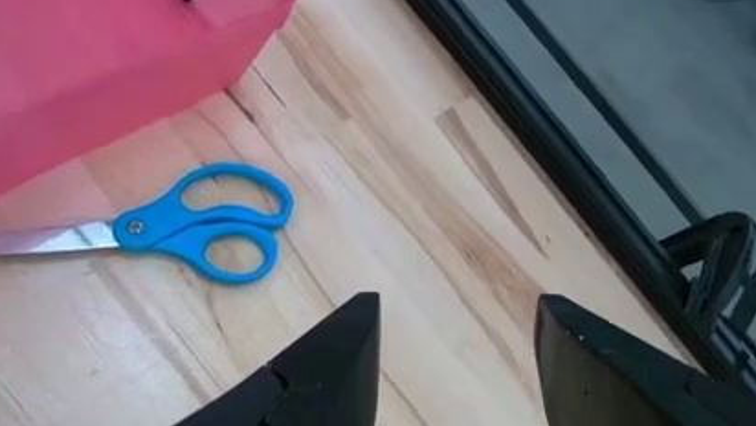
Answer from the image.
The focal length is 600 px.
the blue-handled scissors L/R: left
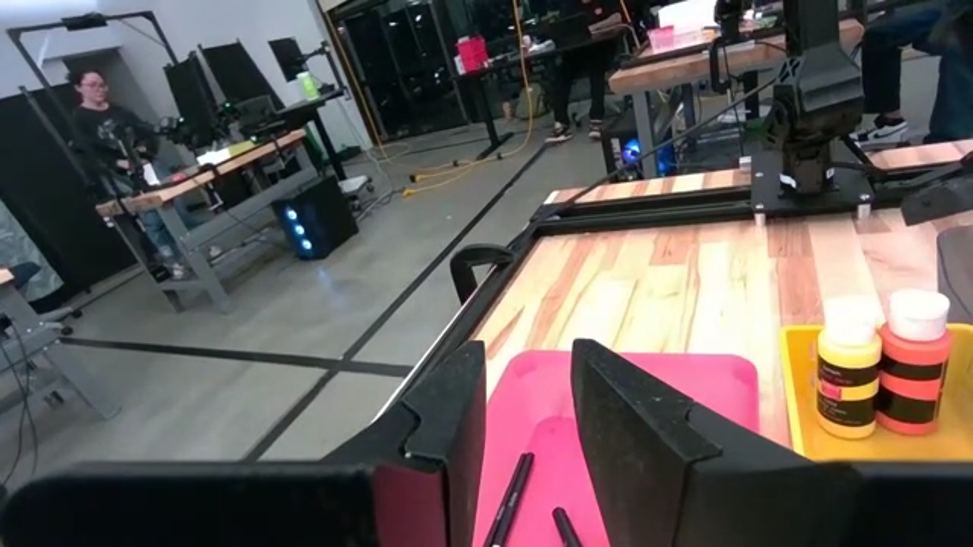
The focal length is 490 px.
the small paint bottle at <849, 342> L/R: right
